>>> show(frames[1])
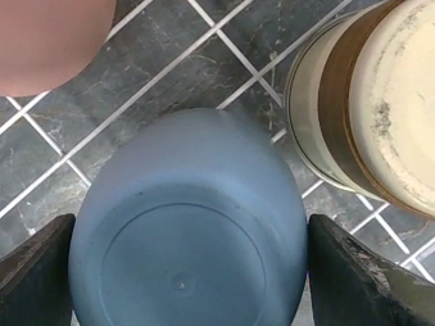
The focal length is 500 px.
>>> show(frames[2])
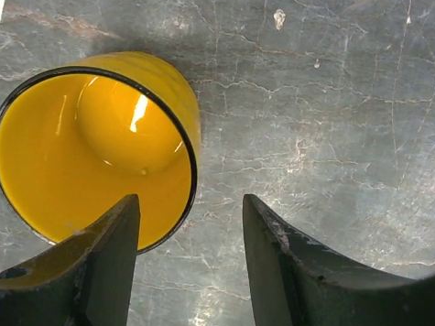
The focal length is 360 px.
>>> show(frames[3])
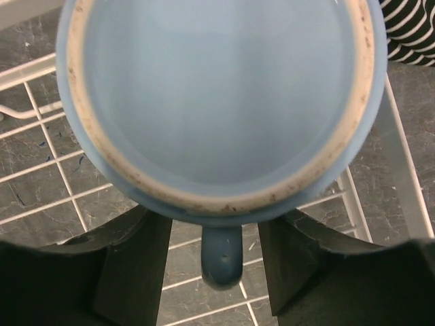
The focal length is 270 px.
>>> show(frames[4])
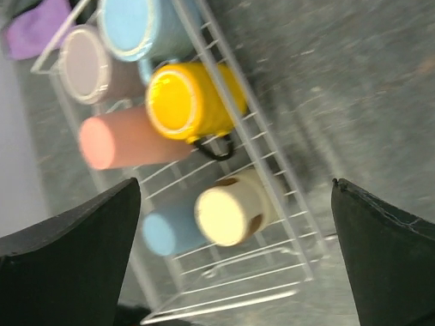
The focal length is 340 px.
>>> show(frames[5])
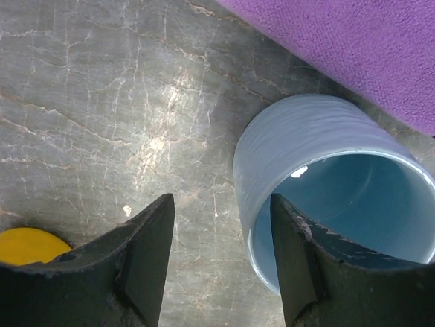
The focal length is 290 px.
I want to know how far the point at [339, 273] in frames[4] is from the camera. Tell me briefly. 42.7 centimeters.
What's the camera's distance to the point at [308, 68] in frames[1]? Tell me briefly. Maybe 18.3 centimeters.
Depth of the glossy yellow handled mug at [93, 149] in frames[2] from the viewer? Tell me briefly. Around 22.4 centimeters.
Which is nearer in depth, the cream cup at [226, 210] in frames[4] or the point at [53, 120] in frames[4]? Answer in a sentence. The cream cup at [226, 210] in frames[4] is nearer.
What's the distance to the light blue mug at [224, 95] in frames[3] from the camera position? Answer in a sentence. It's 7.9 centimeters away.
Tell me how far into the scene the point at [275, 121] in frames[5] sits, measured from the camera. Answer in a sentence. It's roughly 16.3 centimeters from the lens.
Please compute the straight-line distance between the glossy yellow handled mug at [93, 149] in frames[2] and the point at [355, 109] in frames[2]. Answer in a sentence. My estimate is 16.5 centimeters.
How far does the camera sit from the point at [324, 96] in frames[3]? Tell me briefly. 7.7 centimeters or so.
